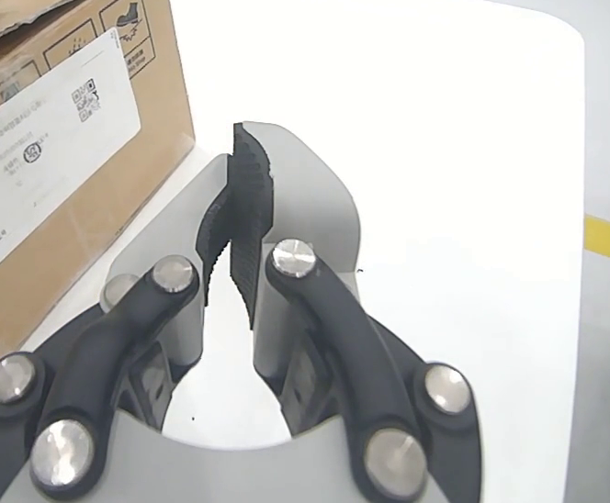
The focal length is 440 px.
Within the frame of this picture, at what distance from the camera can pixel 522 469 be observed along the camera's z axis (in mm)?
252

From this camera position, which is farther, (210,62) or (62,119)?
(210,62)

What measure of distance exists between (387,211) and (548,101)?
0.200 metres

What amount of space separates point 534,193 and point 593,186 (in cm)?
100.6

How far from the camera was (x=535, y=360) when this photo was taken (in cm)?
28.1

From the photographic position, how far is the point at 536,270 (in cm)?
31.0

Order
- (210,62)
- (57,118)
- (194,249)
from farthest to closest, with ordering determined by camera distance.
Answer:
(210,62) > (57,118) > (194,249)

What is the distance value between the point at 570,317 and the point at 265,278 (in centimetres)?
26.7

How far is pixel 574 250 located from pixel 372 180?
14.1 cm

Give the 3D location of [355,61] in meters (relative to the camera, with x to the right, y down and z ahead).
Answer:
(0.050, -0.182, 0.415)

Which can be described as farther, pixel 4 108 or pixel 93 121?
pixel 93 121

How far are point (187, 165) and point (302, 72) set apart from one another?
0.502 ft

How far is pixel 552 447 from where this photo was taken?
0.258 m

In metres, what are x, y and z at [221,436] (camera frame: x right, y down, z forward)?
(-0.045, 0.096, 0.248)

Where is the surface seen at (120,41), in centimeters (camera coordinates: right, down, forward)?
(-10.1, -11.3, 21.5)

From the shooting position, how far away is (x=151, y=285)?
0.084 m

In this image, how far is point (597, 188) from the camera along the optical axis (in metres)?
1.172

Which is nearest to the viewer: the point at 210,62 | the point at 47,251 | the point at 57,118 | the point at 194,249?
the point at 194,249

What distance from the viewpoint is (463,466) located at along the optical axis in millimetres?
73

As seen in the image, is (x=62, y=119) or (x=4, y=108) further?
(x=62, y=119)

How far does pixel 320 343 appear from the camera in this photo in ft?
0.270

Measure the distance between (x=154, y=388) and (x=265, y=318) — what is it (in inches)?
0.98

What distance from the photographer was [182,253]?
0.094 m
